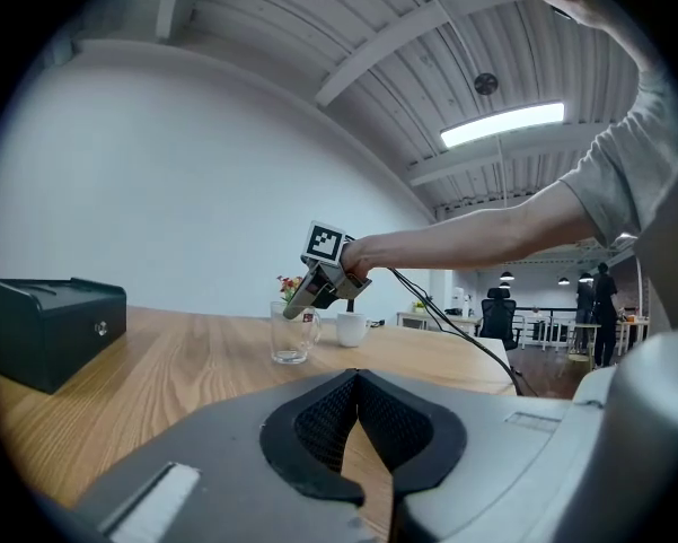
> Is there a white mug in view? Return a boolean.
true
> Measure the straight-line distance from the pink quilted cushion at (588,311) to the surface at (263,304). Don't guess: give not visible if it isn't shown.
not visible
